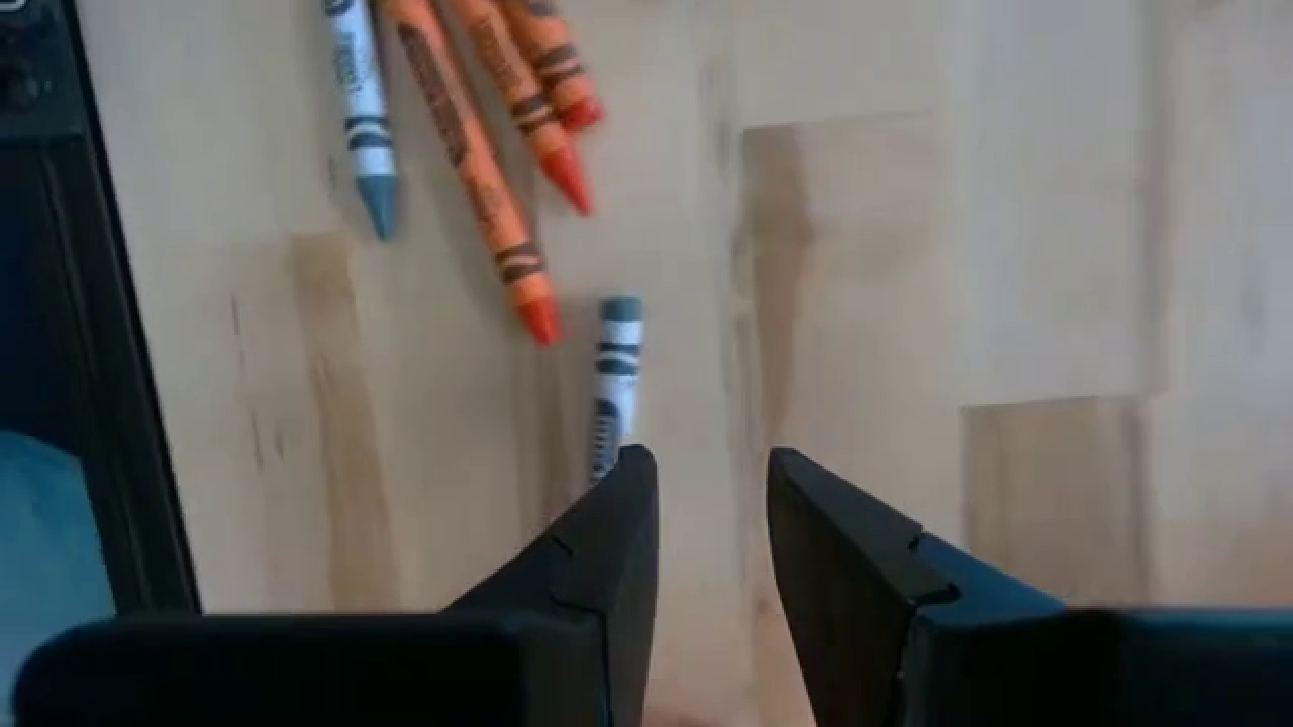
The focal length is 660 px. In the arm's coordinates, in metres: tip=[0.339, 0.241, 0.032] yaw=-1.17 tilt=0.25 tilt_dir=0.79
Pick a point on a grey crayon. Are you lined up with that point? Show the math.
Grey crayon: pixel (613, 384)
Spot straight below the gripper: (723, 425)
Offset right in the picture: about -0.024 m
Offset up in the picture: about 0.010 m
Picture right, in the arm's axes = (cos(yaw), sin(yaw)) = (cos(-1.17), sin(-1.17)) = (0.390, -0.921)
Picture up, in the arm's axes = (-sin(yaw), cos(yaw)) = (0.921, 0.390)
Move = offset right * picture right + offset up * picture up = -0.024 * (0.390, -0.921) + 0.010 * (0.921, 0.390) = (0.000, 0.026) m
Target = tip + move = (0.339, 0.241) + (0.000, 0.026) = (0.339, 0.267) m
Distance to move = sqrt(0.000^2 + 0.026^2) = 0.026 m
Lined up (within 0.02 m)? 0.026 >= 0.02, so no
